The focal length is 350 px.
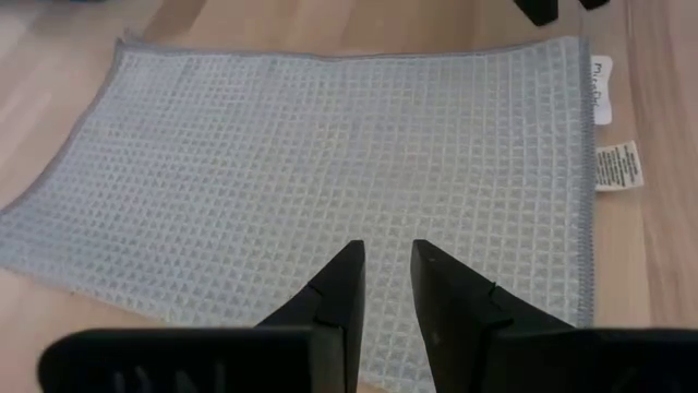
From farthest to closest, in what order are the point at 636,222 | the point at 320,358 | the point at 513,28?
the point at 513,28
the point at 636,222
the point at 320,358

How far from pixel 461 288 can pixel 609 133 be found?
0.185 metres

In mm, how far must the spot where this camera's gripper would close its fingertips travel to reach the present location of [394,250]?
81

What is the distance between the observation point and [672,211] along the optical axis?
0.575 feet

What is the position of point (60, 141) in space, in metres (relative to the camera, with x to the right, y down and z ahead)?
(-0.225, -0.045, 0.270)

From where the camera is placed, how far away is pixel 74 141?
0.267 meters

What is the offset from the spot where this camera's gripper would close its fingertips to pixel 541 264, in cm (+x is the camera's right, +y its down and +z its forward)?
(8.4, 1.3, 6.5)

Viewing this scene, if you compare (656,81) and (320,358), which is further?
(656,81)

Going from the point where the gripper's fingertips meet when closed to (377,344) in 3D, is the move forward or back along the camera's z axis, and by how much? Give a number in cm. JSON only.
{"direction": "forward", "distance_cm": 6.0}

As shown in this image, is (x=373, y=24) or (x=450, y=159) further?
(x=373, y=24)

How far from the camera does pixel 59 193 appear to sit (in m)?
0.246

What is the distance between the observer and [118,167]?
248mm

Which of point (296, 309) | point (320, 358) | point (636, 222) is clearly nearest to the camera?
point (320, 358)

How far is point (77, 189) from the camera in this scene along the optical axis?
0.804 feet

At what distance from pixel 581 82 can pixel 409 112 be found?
10.8 centimetres

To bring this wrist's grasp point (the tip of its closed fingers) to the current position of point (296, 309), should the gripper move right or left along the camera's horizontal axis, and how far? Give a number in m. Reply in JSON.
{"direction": "left", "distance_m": 0.020}

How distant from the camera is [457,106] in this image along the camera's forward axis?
224 mm

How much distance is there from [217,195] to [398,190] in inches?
4.48

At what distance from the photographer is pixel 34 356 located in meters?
0.195

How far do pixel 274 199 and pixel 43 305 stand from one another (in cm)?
15.1

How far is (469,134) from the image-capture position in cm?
21.4

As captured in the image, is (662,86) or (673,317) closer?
(673,317)

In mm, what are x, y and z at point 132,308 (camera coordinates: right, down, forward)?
(-125, 61, 198)

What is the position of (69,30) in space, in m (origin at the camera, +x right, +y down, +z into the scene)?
(-0.274, -0.164, 0.338)

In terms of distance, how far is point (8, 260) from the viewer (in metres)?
0.227

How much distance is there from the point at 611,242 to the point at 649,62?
127 mm

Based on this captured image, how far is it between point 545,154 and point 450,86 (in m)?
0.074
